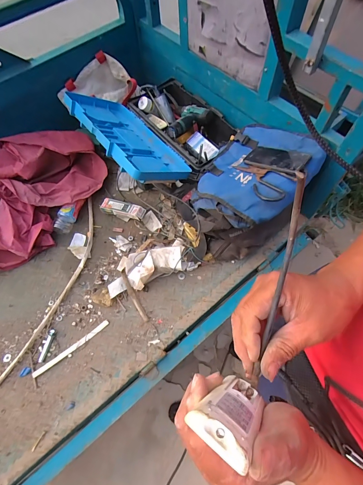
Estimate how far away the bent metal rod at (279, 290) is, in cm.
25.0
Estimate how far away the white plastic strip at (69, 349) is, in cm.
77.9
